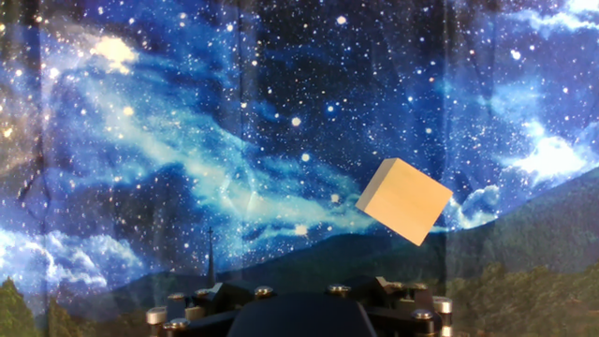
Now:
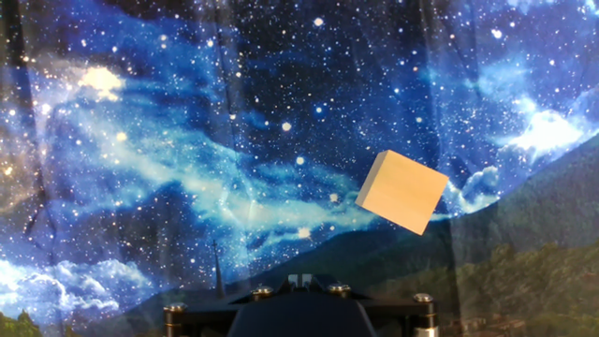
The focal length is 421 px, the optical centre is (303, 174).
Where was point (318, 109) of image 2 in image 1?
[330, 108]
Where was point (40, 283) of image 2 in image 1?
[29, 251]
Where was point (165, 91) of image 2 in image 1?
[178, 70]
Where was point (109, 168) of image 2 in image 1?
[111, 141]
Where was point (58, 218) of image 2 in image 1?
[54, 187]
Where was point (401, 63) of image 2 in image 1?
[419, 72]
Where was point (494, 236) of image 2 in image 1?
[488, 254]
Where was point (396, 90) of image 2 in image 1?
[410, 98]
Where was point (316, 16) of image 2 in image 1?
[340, 14]
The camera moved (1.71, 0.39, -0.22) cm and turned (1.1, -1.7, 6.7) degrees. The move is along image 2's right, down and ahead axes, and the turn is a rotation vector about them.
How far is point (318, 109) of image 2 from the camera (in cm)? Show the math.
Same point in image 1: (330, 108)
Lens distortion: small
Without the rotation = (330, 108) rotated by (-1.1, 1.7, -6.7) degrees = (335, 113)
Disparity in x = 335 - 318 = 17 px
Pixels from centre = 335 - 303 = 32 px
Depth = (focal length * move right - pixels from centre * move ahead) / disparity = (421 * 1.71 - 32 * (-0.22)) / 17 = (719.91 - (-7.04)) / 17 = 726.95 / 17 = 42.8 cm
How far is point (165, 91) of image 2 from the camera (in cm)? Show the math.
Same point in image 1: (178, 70)
Lens distortion: small
Without the rotation = (178, 70) rotated by (-1.1, 1.7, -6.7) degrees = (181, 94)
Disparity in x = 181 - 165 = 16 px
Pixels from centre = 181 - 303 = -122 px
Depth = (focal length * move right - pixels from centre * move ahead) / disparity = (421 * 1.71 - (-122) * (-0.22)) / 16 = (719.91 - 26.84) / 16 = 693.07 / 16 = 43.3 cm
